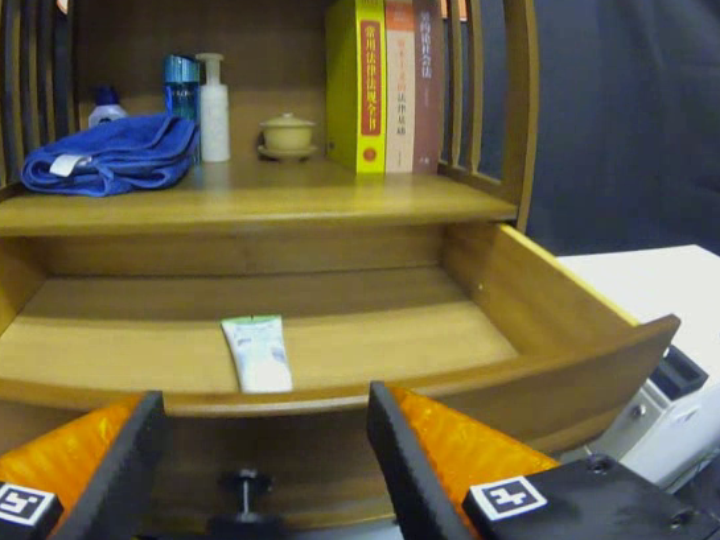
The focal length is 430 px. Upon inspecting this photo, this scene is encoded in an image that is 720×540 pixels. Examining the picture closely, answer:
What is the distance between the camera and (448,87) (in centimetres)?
58.7

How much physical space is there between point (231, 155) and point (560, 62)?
3.367 ft

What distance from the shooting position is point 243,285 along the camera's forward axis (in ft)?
1.664

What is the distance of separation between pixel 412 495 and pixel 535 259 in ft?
1.085

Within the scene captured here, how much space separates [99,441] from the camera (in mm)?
102

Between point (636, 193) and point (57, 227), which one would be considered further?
point (636, 193)

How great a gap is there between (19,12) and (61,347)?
51.0cm

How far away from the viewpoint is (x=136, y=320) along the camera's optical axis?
412 mm

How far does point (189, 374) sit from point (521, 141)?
1.388 feet

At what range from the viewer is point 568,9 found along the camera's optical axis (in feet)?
3.256

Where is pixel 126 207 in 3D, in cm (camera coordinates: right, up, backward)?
(-23.0, 6.8, -38.0)

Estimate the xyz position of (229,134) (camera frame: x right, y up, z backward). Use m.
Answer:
(-0.216, 0.264, -0.673)

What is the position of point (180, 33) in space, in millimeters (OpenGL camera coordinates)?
(-291, 465, -589)

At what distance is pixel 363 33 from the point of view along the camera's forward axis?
51.5 cm

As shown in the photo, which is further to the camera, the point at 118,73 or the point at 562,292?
the point at 118,73

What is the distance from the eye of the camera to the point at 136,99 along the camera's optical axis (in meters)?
0.619

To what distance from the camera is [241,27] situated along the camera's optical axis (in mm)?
614

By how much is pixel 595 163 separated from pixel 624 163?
0.159m

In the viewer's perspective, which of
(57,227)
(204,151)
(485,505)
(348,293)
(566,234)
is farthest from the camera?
(566,234)

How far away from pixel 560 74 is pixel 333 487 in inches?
51.72

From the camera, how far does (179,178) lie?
1.588 feet

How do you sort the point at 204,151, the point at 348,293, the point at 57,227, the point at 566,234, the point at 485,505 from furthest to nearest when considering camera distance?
the point at 566,234, the point at 204,151, the point at 348,293, the point at 57,227, the point at 485,505

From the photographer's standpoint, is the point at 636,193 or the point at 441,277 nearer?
the point at 441,277
